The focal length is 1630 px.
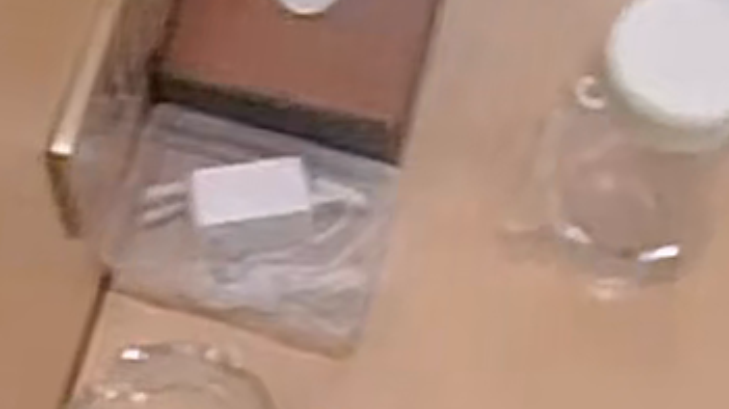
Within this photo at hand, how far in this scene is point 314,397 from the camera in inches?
29.81

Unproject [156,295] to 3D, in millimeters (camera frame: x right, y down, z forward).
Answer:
(-100, 44, 783)

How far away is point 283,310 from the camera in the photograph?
767 millimetres

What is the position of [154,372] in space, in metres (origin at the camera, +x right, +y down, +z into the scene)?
(-0.096, 0.077, 0.749)

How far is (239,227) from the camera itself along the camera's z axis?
778 millimetres

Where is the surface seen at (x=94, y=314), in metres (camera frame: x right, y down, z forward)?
(-0.130, 0.053, 0.783)

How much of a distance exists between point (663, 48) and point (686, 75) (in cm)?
1.5

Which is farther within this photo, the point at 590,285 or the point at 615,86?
the point at 590,285

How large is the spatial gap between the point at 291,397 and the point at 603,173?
0.651ft

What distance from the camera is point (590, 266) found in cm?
79.6

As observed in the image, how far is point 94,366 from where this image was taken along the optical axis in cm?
78.0

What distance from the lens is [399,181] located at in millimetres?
817

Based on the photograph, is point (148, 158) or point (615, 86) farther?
point (148, 158)

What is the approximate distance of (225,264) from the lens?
78.5 cm

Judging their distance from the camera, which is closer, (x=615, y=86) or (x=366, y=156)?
(x=615, y=86)

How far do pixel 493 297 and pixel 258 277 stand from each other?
114mm

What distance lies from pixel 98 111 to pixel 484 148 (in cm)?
21.6

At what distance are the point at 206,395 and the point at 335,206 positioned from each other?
0.368 ft

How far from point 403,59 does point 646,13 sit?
0.498 ft

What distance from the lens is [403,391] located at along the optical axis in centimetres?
78.4

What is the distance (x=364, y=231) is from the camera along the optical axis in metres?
0.796
